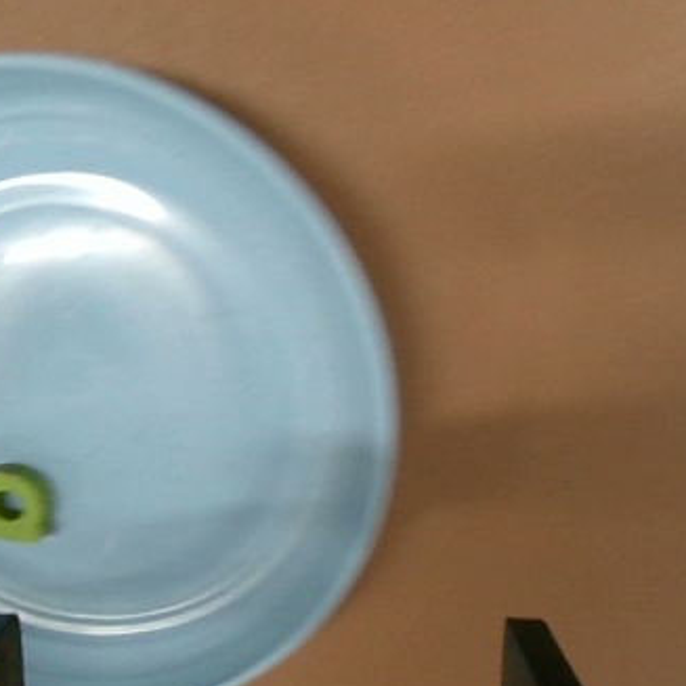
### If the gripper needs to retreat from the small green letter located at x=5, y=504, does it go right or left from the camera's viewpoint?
right

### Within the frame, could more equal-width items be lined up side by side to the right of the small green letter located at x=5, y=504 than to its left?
yes

